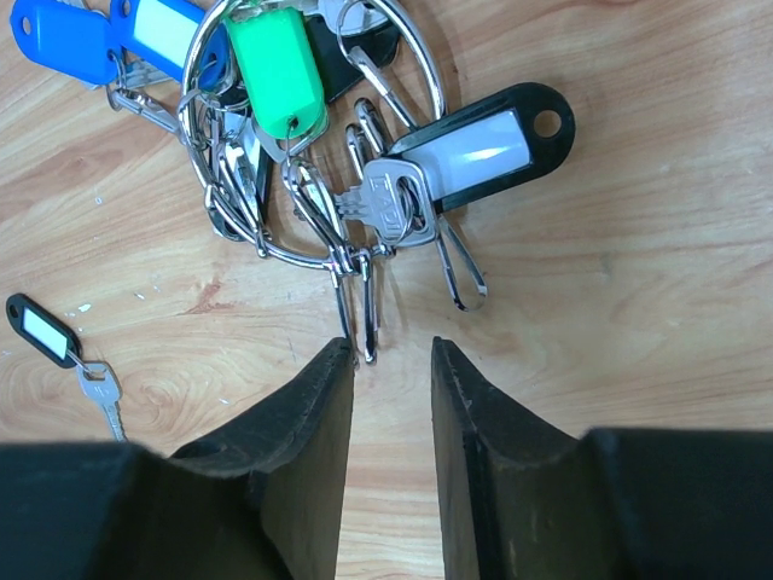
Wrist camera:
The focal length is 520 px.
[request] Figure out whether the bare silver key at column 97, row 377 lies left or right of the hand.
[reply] Left!
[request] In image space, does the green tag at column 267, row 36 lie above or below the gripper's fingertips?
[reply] In the frame, the green tag at column 267, row 36 is above the gripper's fingertips.
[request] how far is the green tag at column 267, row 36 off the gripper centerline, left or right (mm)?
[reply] Best guess: 27 mm left.
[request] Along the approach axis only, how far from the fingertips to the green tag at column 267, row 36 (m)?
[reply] 0.057 m ahead.
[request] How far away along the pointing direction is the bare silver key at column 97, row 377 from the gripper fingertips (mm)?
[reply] Estimated 37 mm.
